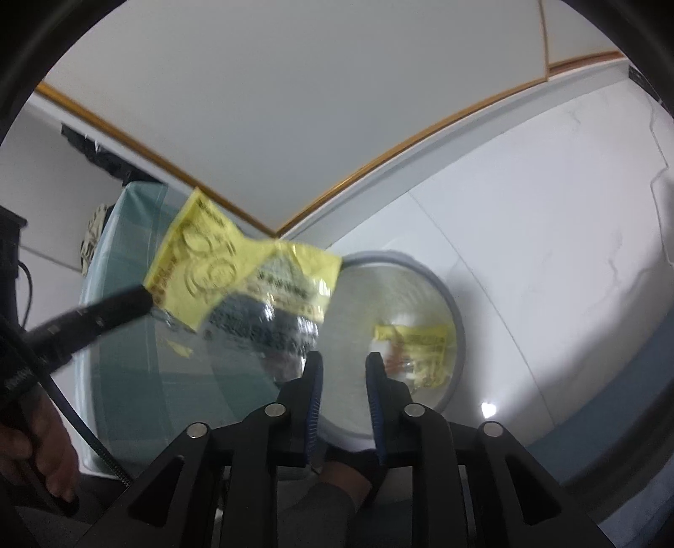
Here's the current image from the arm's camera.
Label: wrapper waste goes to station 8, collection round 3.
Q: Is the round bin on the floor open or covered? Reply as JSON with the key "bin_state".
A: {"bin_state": "open"}
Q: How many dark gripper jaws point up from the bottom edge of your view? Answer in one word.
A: Two
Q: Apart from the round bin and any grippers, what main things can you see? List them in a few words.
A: yellow wrappers, teal checked item, white floor tiles, pale panels, a hand
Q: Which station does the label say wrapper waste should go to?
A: The label says wrapper waste should go to station 8.
Q: I'd like to know how much farther the spot at pixel 283,200 is than the spot at pixel 292,452 from where the camera is. Give it in meters.
A: 0.358 metres
